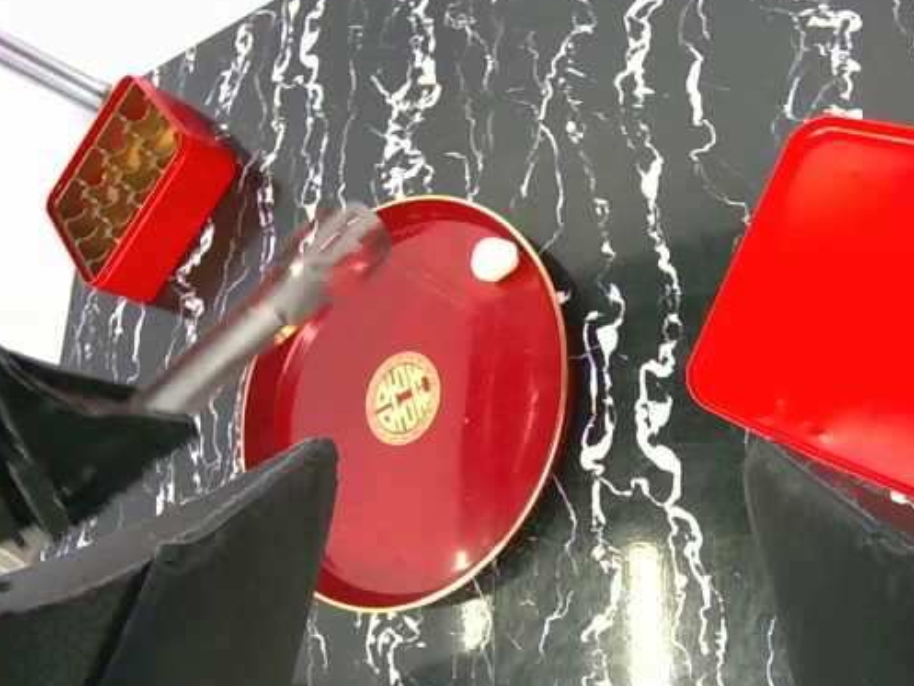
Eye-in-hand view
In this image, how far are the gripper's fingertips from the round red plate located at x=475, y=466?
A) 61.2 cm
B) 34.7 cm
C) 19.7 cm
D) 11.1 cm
B
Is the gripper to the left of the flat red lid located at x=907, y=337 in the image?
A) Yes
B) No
A
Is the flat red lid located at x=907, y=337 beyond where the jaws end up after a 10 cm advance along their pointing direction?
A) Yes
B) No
A
